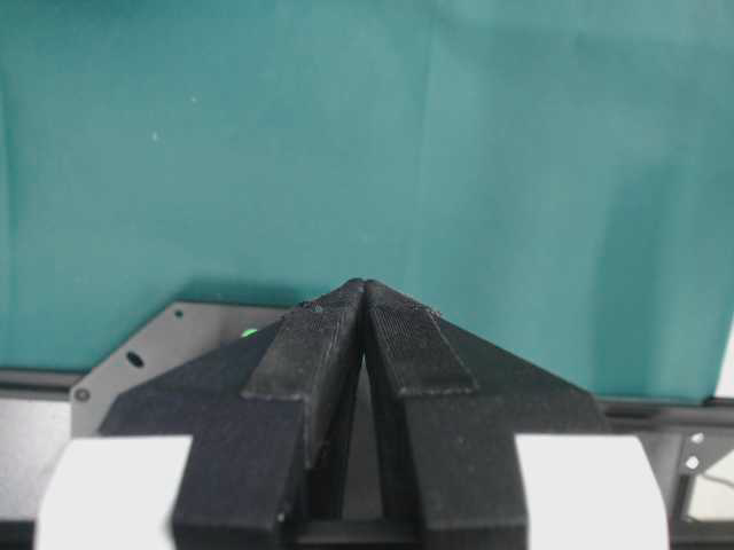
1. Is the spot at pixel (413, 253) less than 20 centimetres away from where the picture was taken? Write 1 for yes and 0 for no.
0
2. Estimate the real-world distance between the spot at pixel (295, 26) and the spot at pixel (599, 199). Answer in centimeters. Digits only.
21.8
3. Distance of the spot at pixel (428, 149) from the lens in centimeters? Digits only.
44.9
